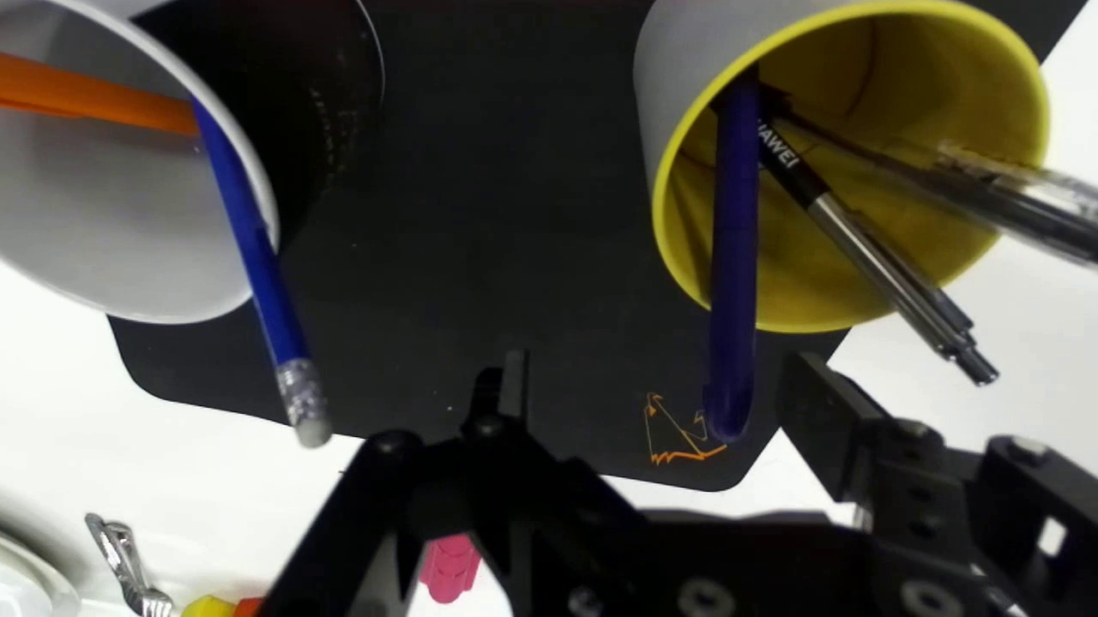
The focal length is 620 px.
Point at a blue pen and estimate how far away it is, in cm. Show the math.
Pixel: (733, 271)
Edge pixels: (712, 253), (756, 255)
Span in the image = sqrt((756 - 712)^2 + (255 - 253)^2) = 44 px
Actual span: about 1.0 cm
Distance = focal length * actual span / span in the image = 620 * 1.0 / 44 = 14.1 cm
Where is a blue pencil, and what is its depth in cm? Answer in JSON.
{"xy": [295, 371], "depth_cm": 12.8}
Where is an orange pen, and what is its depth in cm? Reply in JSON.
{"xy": [51, 91], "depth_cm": 15.3}
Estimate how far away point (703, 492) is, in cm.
40.2
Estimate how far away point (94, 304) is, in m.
0.176
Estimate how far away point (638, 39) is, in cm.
21.9
